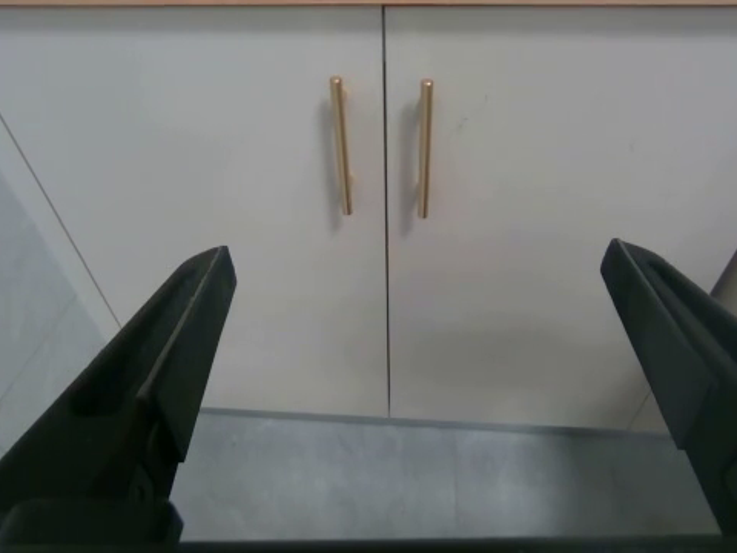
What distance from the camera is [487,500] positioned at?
834 mm

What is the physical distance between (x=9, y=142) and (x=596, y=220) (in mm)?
626

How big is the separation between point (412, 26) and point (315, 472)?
2.389ft

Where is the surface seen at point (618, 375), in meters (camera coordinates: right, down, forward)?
(0.359, 0.143, 0.711)

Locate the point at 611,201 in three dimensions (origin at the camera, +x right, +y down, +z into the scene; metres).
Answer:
(0.252, -0.077, 0.515)

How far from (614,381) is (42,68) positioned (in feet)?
2.584

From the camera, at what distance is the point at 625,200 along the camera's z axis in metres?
0.512

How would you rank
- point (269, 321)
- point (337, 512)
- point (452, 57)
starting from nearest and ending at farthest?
point (452, 57), point (269, 321), point (337, 512)

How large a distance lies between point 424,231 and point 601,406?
44.0 centimetres

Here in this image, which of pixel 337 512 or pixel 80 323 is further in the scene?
pixel 337 512

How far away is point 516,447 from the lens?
2.935 ft

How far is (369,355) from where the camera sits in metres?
0.726

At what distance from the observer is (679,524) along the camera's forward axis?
793 millimetres

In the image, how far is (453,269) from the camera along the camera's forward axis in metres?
0.599

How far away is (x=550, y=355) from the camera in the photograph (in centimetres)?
69.3

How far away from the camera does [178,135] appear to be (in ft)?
1.667

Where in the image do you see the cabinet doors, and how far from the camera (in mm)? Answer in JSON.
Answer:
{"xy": [201, 231], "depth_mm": 590}

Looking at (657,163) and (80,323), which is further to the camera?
(80,323)
